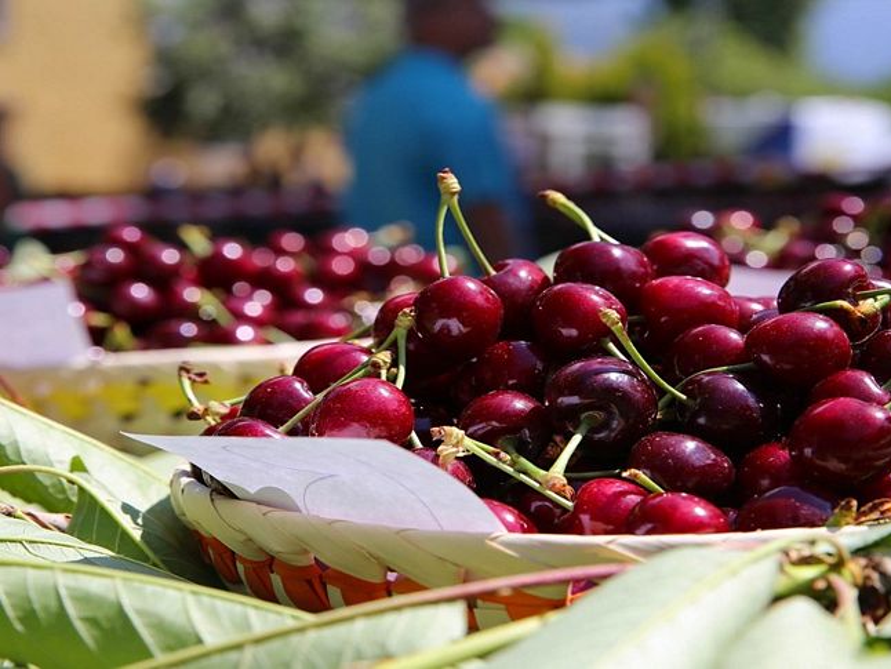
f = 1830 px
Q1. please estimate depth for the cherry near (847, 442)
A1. 41.0 centimeters

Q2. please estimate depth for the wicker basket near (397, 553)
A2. 40.4 centimeters

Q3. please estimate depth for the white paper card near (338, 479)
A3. 40.5 centimeters

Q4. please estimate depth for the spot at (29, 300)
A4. 65.2 centimeters

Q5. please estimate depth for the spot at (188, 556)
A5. 48.0 centimeters

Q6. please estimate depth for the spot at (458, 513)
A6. 39.4 centimeters

